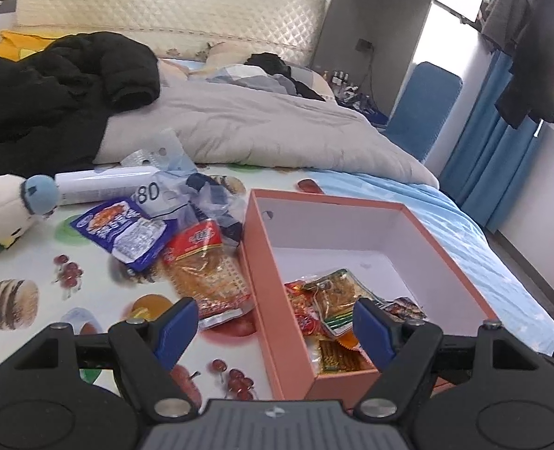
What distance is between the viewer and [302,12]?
5.867 feet

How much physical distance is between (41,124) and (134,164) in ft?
0.761

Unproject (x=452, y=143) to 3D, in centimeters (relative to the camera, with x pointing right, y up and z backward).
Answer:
(126.5, 58.8, -224.3)

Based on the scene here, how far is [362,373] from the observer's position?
29.9cm

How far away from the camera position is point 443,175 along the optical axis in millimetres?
2387

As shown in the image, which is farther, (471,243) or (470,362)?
(471,243)

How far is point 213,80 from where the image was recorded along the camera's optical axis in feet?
4.238

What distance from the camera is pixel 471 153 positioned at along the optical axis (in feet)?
7.095

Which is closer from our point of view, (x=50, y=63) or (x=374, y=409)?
(x=374, y=409)

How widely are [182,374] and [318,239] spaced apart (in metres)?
0.353

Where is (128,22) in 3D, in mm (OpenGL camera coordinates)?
(-796, 1085, -1508)

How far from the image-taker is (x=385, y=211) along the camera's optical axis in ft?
2.080

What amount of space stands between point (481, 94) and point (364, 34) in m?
0.918

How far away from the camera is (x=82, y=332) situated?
1.250 ft

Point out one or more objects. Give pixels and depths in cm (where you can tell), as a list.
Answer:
- clear plastic bag [165,197]
- salmon-pink cardboard box [273,341]: 39.9 cm
- blue-and-white packet [124,233]: 52.5 cm
- fruit-printed sheet [6,303]: 36.6 cm

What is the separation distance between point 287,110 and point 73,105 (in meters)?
0.680

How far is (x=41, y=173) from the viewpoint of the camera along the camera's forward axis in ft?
1.859

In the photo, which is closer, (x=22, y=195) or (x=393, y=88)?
(x=22, y=195)
